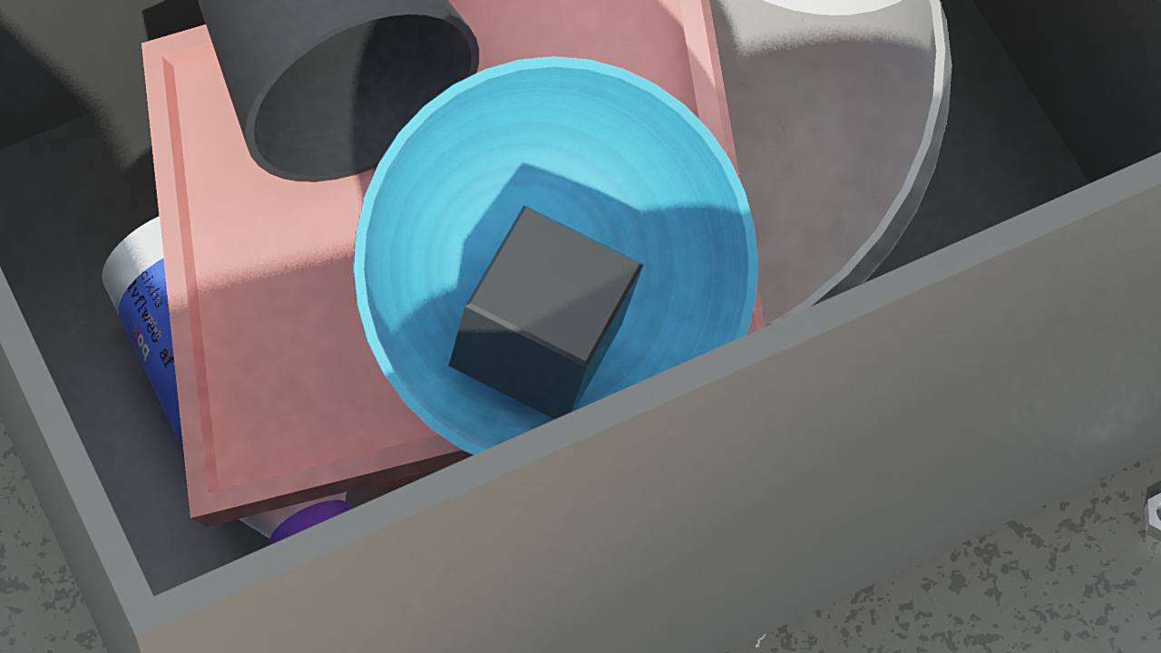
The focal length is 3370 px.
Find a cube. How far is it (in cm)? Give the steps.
Location: (544, 314)
Opposite edges: (504, 393), (583, 235)
Size in the image = √((583 − 504)² + (393 − 235)²) = 177 px
Real size ≈ 5.6 cm
Depth = focal length × real size / size in the image = 3370 × 5.6 / 177 = 106.6 cm
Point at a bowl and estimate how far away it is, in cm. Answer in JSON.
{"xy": [575, 175], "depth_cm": 107.2}
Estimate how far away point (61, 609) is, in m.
1.154
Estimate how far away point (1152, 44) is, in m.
1.122
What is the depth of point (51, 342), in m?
1.196
